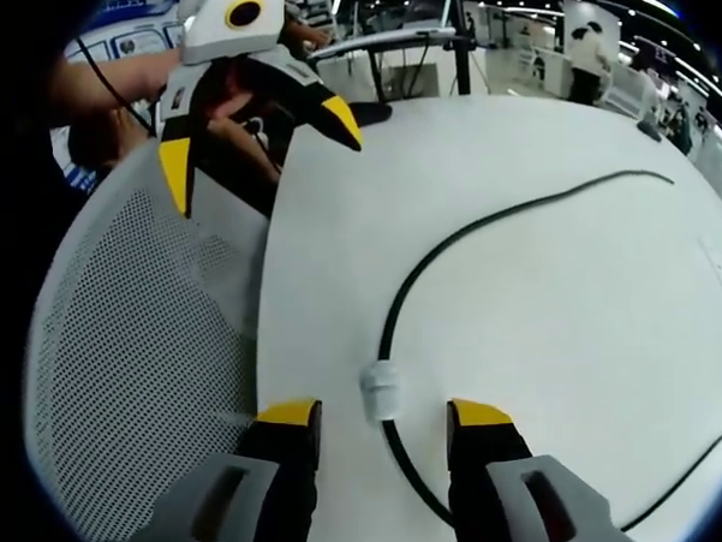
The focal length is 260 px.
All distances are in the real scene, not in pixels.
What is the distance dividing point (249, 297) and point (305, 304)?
66 millimetres

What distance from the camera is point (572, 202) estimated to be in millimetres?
185

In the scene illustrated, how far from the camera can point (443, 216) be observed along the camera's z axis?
0.205 metres

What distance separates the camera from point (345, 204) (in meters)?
0.242

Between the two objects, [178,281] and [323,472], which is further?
[178,281]

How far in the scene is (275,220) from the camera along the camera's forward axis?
255mm

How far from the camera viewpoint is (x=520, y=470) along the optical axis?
0.043 metres

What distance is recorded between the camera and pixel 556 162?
0.225 meters

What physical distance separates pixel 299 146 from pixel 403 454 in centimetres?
41.0

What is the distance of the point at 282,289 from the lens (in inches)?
7.77

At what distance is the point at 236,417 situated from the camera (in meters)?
0.152

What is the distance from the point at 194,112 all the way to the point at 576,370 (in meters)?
0.312

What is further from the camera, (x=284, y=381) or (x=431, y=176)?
(x=431, y=176)

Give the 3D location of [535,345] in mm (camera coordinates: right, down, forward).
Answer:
(109, 46, 127)

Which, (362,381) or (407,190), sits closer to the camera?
(362,381)

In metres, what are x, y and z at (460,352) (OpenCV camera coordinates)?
(0.060, 0.049, 0.139)

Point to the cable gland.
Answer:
(381, 393)

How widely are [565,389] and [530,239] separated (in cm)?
12.0
